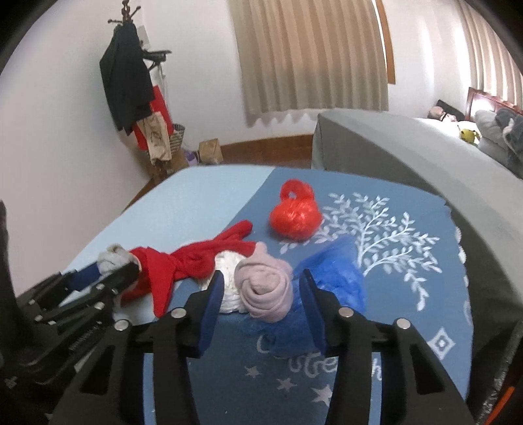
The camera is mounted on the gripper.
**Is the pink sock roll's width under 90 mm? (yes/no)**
yes

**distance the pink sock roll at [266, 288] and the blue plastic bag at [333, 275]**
~47 mm

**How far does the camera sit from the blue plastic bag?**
~125 mm

